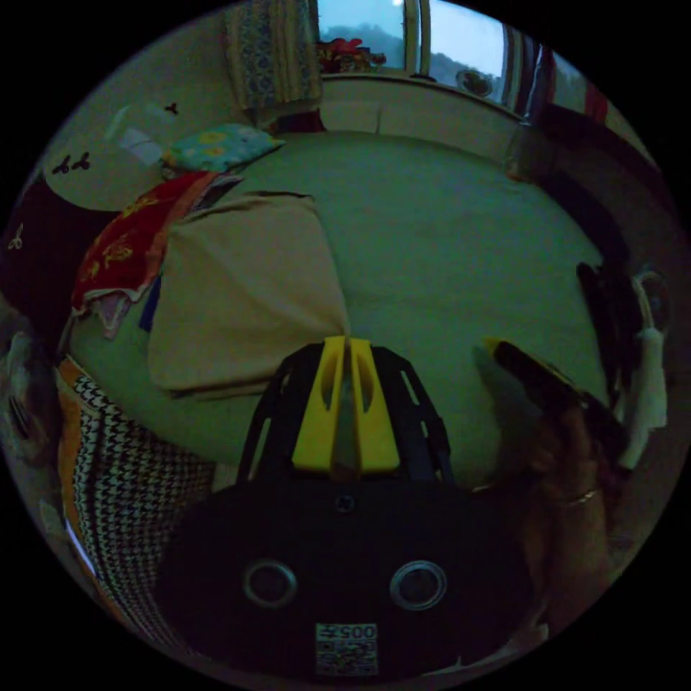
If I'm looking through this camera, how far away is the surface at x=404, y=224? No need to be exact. 38cm.
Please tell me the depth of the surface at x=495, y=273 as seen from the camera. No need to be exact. 34cm.
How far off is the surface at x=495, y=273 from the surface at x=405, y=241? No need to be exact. 20cm.
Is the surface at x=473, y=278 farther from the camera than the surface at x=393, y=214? No.
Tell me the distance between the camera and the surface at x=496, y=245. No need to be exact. 38cm.
